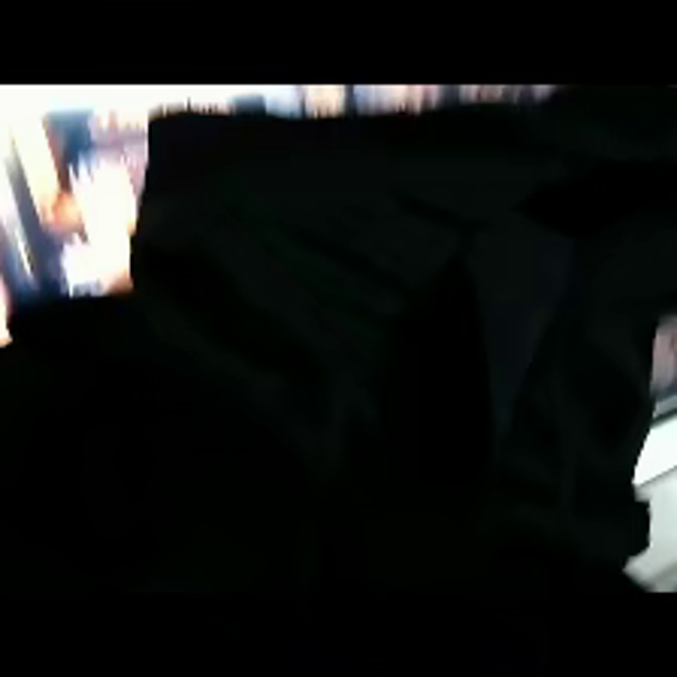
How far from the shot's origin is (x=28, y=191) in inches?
14.45

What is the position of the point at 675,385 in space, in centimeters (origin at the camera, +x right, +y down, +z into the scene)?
(27.8, 2.7, 56.2)

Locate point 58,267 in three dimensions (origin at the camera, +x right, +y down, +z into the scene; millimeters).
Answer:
(-131, -42, 372)

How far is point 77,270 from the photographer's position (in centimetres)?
37.5

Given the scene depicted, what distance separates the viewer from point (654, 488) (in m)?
0.551

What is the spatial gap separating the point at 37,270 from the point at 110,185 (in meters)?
0.059

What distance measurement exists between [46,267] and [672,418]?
46.2 centimetres

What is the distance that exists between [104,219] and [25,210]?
0.039 metres

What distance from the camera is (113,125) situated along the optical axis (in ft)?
1.264

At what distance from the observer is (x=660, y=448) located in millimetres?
553

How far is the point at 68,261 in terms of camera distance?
1.226ft

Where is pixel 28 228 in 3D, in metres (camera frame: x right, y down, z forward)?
(-0.145, -0.062, 0.367)

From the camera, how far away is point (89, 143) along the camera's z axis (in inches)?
14.94

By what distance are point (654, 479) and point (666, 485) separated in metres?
0.012

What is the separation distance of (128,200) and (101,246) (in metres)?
0.029

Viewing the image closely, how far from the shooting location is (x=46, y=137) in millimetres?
371

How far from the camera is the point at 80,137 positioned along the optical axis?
0.378 metres
